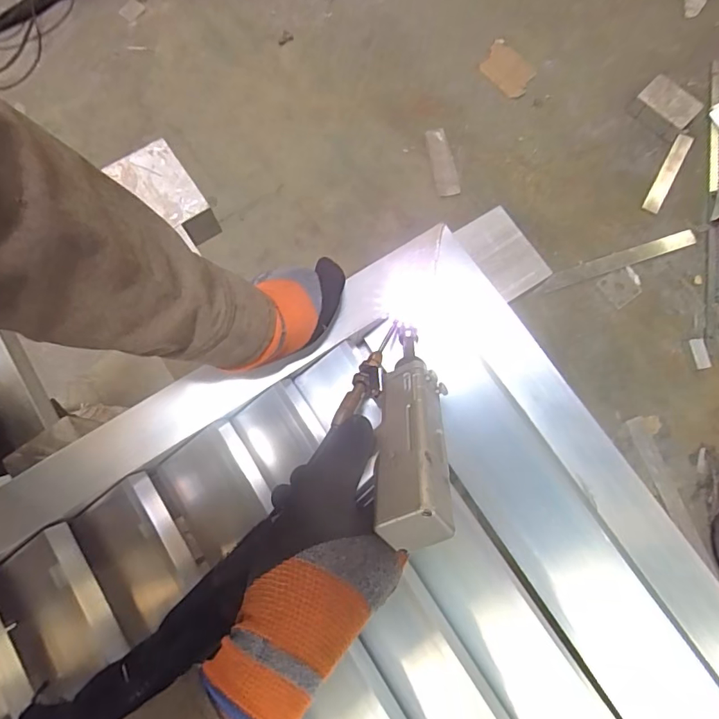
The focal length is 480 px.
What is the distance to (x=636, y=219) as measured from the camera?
1379 millimetres

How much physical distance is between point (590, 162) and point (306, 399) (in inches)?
54.02

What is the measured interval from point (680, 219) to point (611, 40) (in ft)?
2.064

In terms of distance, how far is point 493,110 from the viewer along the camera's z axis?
1441 mm

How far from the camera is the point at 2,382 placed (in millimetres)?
820

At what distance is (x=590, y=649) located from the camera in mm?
418

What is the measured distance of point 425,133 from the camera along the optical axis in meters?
1.431

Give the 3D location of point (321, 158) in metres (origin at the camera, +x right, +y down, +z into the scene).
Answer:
(-0.118, -0.622, 1.475)

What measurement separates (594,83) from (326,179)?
34.61 inches

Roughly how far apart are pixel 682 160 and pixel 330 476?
160.7 centimetres

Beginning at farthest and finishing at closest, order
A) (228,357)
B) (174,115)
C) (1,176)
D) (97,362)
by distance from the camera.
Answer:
(174,115), (97,362), (228,357), (1,176)

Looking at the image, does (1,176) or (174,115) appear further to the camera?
(174,115)

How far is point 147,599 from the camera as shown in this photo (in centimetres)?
43.5

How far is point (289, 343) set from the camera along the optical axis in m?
0.411

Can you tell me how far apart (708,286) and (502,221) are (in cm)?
114.7

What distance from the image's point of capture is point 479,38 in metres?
1.487

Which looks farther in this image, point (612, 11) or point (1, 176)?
point (612, 11)

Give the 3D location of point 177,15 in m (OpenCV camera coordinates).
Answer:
(-0.581, -1.100, 1.522)

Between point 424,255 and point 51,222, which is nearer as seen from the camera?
point 51,222

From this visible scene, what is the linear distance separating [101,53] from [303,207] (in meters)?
0.826

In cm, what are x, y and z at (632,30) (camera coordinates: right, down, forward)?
(87.0, -104.8, 151.9)

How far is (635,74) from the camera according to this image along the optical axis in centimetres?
147.0

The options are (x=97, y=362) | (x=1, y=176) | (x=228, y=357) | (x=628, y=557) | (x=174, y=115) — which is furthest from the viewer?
(x=174, y=115)
